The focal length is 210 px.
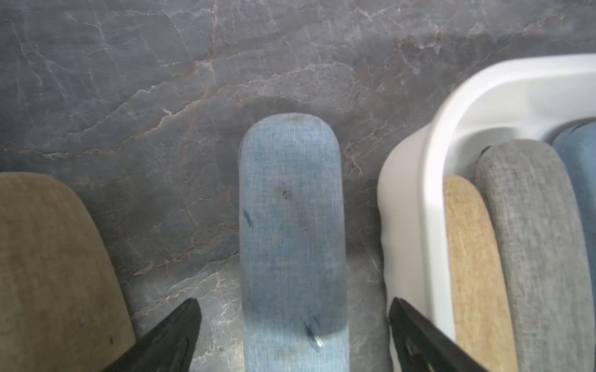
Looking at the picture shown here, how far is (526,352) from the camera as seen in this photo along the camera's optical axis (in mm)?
120

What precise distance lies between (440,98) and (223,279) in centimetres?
20.3

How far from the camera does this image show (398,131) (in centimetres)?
15.7

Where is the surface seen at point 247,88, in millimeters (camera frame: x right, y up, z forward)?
(-33, 65, 145)

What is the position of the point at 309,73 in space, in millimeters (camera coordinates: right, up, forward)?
(10, 78, 150)

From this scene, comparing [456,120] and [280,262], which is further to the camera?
[280,262]

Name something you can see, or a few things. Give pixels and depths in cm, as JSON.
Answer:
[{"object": "tan case", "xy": [48, 257], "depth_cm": 8.7}, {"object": "pale blue case", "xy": [289, 209], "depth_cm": 11.0}, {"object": "counter", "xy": [129, 80], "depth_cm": 13.5}, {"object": "white tub", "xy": [432, 193], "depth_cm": 7.9}]

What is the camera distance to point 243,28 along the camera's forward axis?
0.479 ft

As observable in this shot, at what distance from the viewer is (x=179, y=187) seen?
0.447ft

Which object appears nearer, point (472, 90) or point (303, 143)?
point (472, 90)

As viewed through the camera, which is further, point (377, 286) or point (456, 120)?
point (377, 286)

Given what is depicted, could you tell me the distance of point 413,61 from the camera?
0.161 m

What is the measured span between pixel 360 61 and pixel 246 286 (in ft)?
0.534

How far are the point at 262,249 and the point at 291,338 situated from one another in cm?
4.5

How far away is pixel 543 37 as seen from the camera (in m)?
0.177

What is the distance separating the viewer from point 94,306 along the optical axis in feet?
0.320

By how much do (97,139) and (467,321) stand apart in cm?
24.0

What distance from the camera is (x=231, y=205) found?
0.459ft
